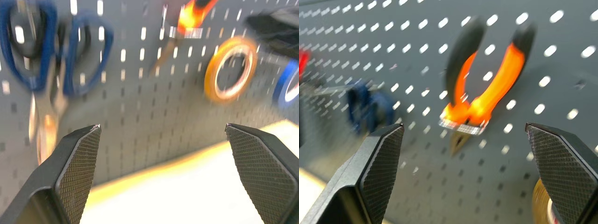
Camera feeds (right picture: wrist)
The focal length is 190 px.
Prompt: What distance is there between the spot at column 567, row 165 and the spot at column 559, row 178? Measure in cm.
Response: around 0.8 cm

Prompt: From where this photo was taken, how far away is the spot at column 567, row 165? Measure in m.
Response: around 0.070 m

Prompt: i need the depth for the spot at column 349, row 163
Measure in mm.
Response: around 66 mm

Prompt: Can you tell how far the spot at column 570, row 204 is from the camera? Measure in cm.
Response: around 6.9 cm

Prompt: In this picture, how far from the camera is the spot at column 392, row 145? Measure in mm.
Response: around 87 mm

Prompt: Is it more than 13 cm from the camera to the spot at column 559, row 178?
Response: no

